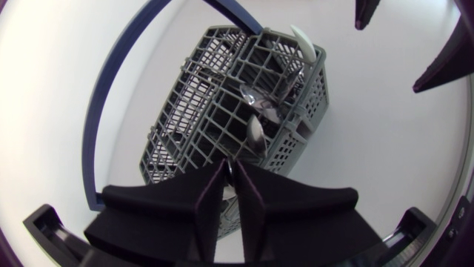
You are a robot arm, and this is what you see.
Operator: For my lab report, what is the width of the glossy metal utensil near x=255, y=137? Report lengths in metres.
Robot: The glossy metal utensil near x=255, y=137 measures 0.013 metres across.
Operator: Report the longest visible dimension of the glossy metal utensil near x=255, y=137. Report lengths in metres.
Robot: At its longest, the glossy metal utensil near x=255, y=137 measures roughly 0.026 metres.
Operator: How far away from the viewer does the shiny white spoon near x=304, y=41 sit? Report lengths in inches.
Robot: Seen from the camera, the shiny white spoon near x=304, y=41 lies at a depth of 3.6 inches.
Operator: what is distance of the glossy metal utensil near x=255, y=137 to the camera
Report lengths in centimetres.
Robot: Along the camera's viewing axis, the glossy metal utensil near x=255, y=137 is 11.3 centimetres out.
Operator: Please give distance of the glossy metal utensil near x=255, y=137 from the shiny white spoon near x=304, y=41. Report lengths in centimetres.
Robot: Measured in 3D, the distance from the glossy metal utensil near x=255, y=137 to the shiny white spoon near x=304, y=41 is 7.2 centimetres.
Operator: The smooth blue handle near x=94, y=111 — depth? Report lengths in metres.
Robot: Seen from the camera, the smooth blue handle near x=94, y=111 lies at a depth of 0.079 metres.
